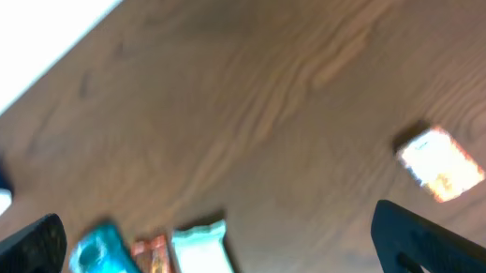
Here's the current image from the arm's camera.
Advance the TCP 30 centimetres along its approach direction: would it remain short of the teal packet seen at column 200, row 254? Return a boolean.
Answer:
False
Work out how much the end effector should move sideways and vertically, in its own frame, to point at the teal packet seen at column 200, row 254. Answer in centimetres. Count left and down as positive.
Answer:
+1.3, +24.7
